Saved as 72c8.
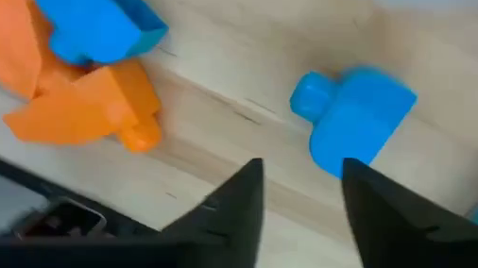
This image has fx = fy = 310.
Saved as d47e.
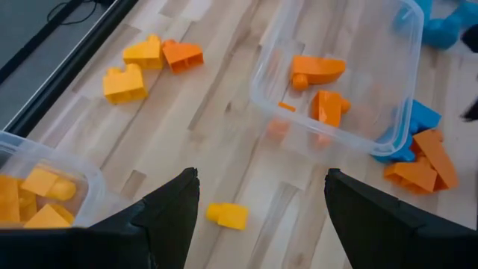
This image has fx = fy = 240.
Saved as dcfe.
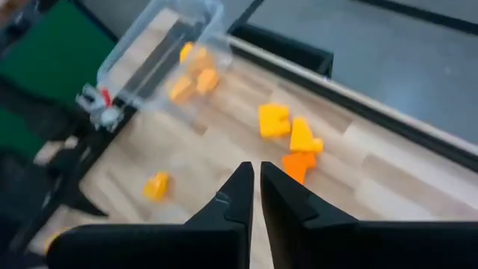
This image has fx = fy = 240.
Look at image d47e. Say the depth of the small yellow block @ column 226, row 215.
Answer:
Along the camera's viewing axis, the small yellow block @ column 226, row 215 is 0.339 metres out.
